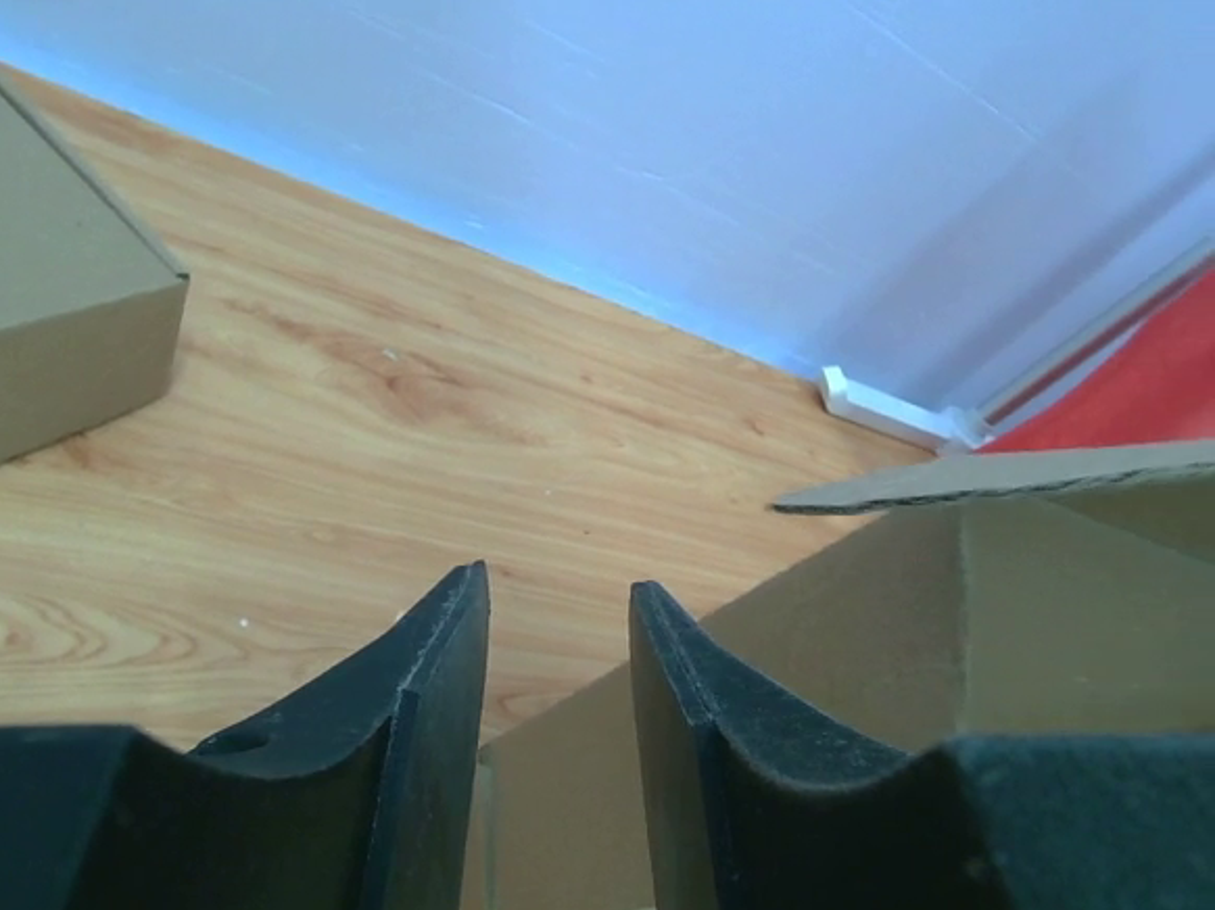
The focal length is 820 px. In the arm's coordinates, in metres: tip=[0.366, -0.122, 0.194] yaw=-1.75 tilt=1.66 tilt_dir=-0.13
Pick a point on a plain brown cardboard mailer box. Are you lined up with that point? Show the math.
Plain brown cardboard mailer box: at (30, 303)
Going straight down, the gripper lands at: (272, 896)
Gap right in the image: about -0.142 m
Gap up in the image: about 0.138 m
Image right, in the arm's axes = (cos(yaw), sin(yaw)) = (cos(-1.75), sin(-1.75)) = (-0.178, -0.984)
Image up, in the arm's axes = (-sin(yaw), cos(yaw)) = (0.984, -0.178)
Move = gap right * image right + gap up * image up = -0.142 * (-0.178, -0.984) + 0.138 * (0.984, -0.178) = (0.161, 0.115) m
New position = tip + move = (0.366, -0.122) + (0.161, 0.115) = (0.527, -0.007) m
Distance to move = sqrt(0.161^2 + 0.115^2) = 0.198 m
Lined up (within 0.02 m)? 0.198 >= 0.02, so no
